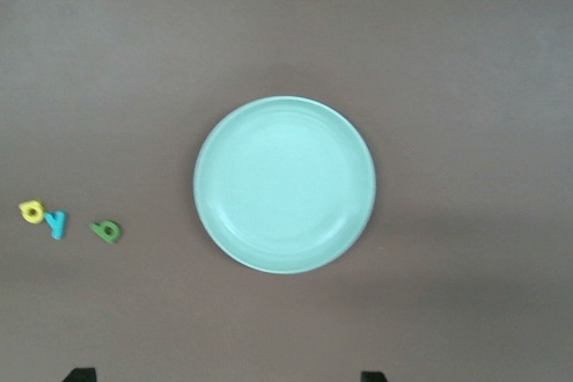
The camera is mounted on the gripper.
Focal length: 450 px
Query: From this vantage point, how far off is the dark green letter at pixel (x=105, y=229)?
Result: About 539 millimeters
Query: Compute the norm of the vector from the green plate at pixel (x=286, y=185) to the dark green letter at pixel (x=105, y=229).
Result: About 223 millimeters
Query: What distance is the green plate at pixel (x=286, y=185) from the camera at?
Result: About 515 millimeters
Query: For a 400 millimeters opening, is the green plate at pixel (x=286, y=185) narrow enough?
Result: Yes
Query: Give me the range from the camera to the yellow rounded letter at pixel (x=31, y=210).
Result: About 535 millimeters
